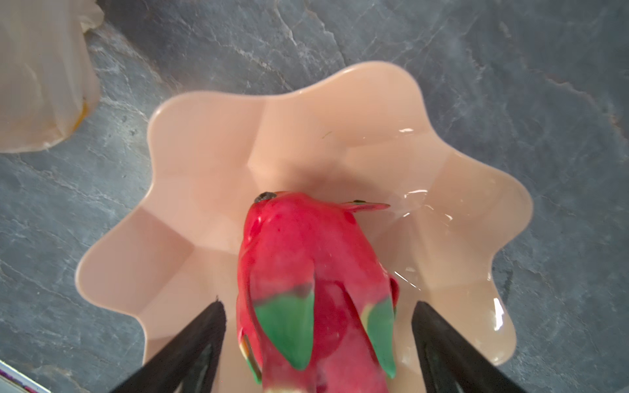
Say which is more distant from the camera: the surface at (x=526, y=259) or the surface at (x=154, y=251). The surface at (x=526, y=259).
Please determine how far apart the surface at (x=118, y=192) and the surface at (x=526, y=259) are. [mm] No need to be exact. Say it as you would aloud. Three hundred sixty-one millimetres.
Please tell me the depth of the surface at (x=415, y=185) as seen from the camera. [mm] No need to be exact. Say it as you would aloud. One hundred fifty-one millimetres.
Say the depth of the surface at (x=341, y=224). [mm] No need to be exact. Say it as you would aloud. One hundred sixteen millimetres.
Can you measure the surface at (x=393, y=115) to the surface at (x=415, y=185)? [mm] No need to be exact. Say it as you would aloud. Fifty-five millimetres.
